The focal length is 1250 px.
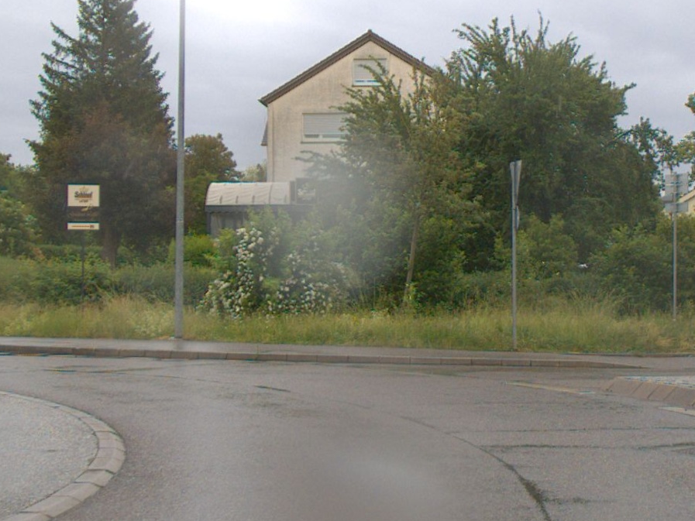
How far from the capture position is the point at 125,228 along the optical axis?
5769 centimetres

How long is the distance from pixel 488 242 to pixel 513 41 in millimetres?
5332

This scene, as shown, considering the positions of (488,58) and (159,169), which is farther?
(159,169)

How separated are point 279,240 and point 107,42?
57281 millimetres

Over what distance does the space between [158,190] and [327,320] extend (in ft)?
110

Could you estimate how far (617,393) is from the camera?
14.4 meters

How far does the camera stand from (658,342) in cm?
2354

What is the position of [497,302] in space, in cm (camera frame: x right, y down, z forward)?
(311, 83, 2590)

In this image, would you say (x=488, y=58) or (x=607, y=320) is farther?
(x=488, y=58)

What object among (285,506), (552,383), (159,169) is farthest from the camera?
(159,169)

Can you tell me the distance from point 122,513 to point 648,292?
2296 centimetres

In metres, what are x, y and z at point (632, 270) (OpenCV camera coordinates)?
(6.47, 0.21, 28.06)

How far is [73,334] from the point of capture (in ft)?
77.9

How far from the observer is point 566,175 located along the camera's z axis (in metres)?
34.9

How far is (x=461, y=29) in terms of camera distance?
3460 cm

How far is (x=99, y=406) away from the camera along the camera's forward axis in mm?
11955

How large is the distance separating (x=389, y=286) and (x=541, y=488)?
65.8 ft

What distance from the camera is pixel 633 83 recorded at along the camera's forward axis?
36261mm

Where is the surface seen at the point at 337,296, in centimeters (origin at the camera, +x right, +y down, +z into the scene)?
(-21, 75, 2750)

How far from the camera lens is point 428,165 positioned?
84.0 ft

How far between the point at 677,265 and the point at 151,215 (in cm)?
3215

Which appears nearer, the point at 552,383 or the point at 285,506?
the point at 285,506

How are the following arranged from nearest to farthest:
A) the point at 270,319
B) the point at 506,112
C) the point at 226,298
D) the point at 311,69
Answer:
the point at 270,319
the point at 226,298
the point at 506,112
the point at 311,69
